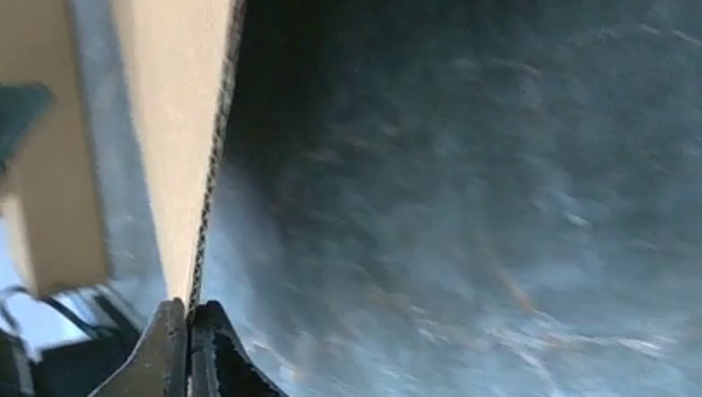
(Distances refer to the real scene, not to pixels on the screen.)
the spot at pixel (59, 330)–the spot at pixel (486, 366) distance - 52 cm
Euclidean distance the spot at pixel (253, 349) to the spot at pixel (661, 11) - 23 cm
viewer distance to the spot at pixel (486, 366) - 19 cm
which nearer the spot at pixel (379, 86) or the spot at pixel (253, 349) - The spot at pixel (379, 86)
